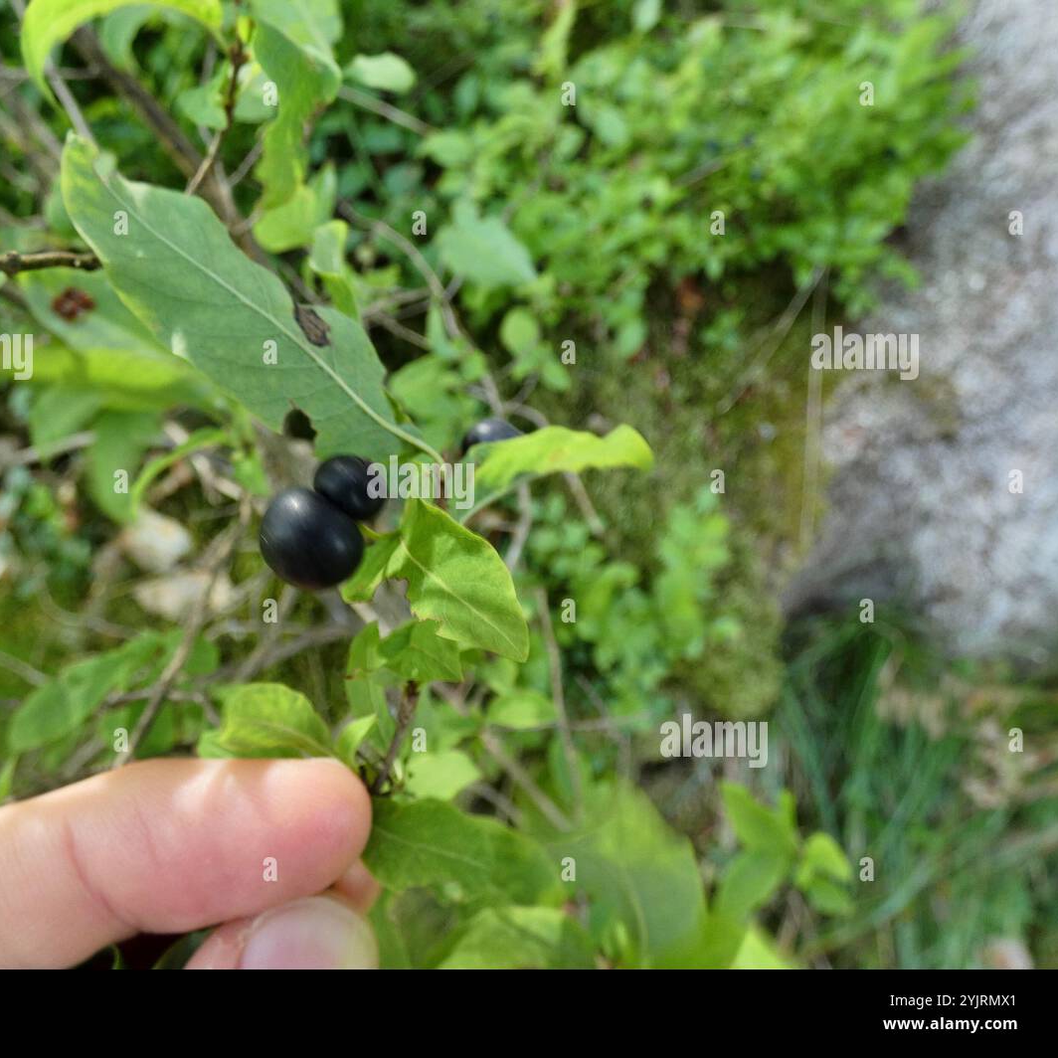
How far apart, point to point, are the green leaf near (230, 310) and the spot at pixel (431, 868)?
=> Estimated: 3.2 in.
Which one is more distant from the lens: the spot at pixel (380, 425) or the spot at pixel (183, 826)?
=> I'd go with the spot at pixel (183, 826).
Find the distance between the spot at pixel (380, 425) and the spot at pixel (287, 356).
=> ~0.6 in
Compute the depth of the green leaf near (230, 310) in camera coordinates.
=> It's 4.4 in away.
